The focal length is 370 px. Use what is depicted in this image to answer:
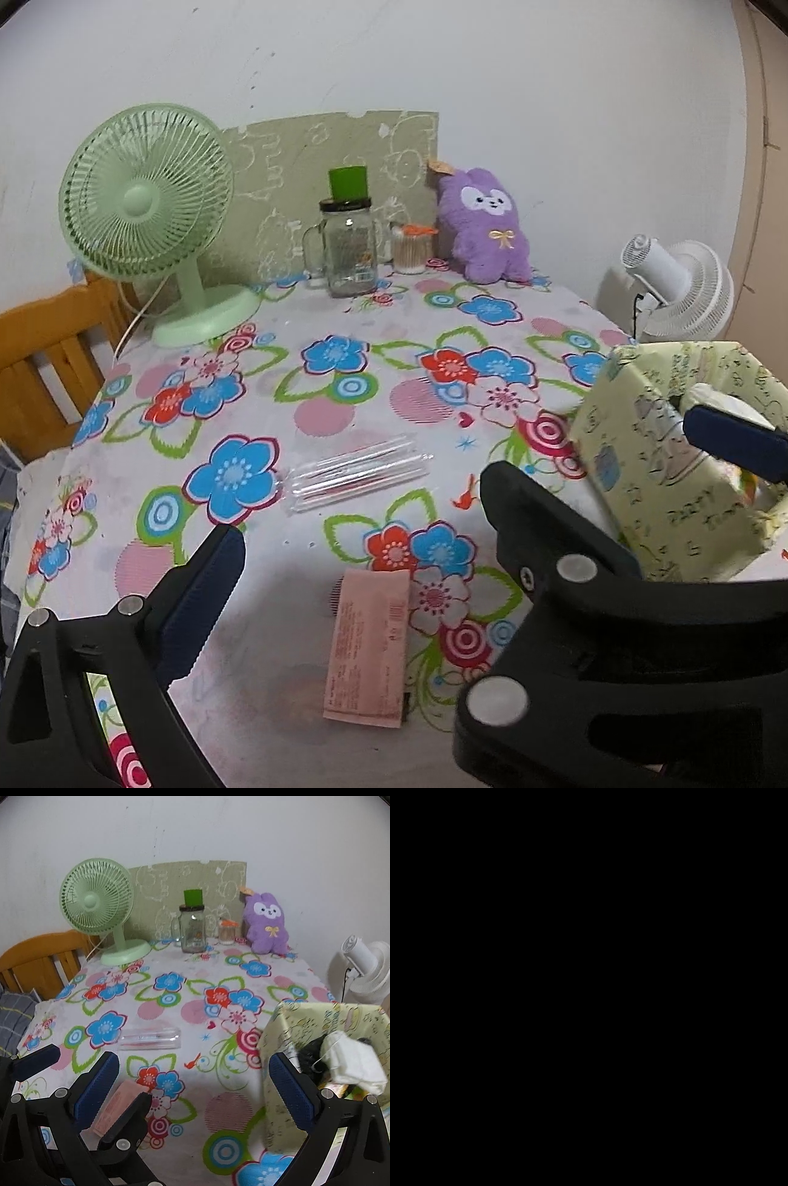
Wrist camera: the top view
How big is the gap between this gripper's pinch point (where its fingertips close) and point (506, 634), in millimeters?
117

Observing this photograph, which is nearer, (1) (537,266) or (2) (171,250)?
(2) (171,250)

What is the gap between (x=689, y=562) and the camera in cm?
14.1

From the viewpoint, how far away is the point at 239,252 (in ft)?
1.851

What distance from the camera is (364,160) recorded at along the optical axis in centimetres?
53.1

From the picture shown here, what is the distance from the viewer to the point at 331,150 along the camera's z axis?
50.8cm

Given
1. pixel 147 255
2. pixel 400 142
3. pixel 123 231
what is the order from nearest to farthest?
pixel 123 231 → pixel 147 255 → pixel 400 142

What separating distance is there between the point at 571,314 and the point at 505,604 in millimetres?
419

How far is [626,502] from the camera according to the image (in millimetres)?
202

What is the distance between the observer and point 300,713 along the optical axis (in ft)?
0.444

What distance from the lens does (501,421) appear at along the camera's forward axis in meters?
0.307

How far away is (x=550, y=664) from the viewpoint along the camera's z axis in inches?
1.55

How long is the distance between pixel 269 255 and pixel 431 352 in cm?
37.0

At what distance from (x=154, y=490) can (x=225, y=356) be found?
0.200 meters

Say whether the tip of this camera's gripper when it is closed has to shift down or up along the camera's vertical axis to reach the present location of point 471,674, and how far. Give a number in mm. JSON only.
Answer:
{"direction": "down", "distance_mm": 101}

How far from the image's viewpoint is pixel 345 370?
374 millimetres

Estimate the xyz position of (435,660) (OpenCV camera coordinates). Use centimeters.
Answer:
(2.3, 14.1, 16.1)

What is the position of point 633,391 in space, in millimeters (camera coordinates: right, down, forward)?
(145, -4, 193)

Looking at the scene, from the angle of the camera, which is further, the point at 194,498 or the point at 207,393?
the point at 207,393

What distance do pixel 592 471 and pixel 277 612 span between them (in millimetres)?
233

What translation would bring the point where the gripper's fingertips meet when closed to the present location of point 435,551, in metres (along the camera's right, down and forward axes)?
(0.028, 0.052, 0.089)

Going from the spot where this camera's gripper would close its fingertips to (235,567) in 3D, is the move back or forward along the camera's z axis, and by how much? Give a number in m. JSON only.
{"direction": "back", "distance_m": 0.031}

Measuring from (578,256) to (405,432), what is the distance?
2.289 feet

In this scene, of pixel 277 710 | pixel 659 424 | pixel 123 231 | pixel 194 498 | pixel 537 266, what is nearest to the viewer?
pixel 277 710

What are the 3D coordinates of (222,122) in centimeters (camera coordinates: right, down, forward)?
(-26.2, -43.4, 42.3)

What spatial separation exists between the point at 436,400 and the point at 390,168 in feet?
1.468

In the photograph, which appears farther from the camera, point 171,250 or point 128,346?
point 128,346
